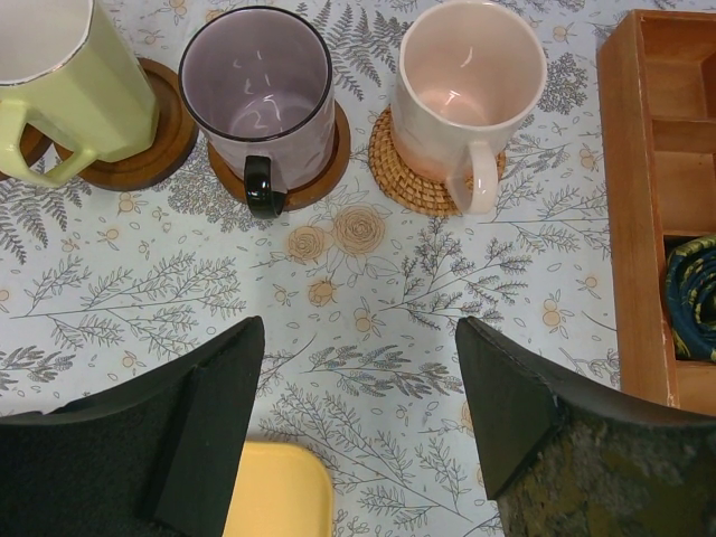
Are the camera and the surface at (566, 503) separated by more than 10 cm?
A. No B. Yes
A

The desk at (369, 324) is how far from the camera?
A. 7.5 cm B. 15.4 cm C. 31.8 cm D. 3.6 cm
C

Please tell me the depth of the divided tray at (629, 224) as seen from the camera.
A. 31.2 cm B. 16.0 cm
A

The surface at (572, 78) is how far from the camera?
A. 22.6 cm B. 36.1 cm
B

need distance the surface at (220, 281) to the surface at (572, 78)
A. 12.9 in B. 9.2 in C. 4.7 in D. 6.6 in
A

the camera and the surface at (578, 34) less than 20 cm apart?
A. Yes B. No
B

